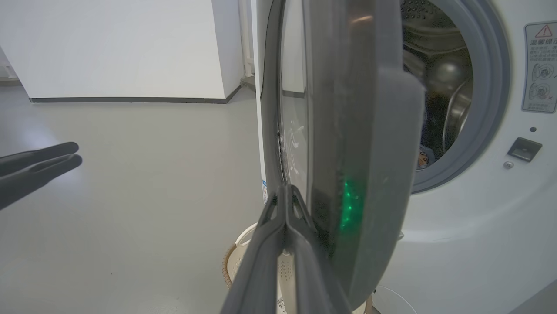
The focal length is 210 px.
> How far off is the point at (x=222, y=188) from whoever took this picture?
78.8 centimeters
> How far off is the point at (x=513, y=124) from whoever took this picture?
19.8 centimeters
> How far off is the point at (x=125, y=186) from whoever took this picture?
78.8 centimeters
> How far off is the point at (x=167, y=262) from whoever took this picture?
55.2 centimeters
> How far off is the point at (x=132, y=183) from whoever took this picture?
80.5 centimeters
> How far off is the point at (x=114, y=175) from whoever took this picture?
83.9 centimeters
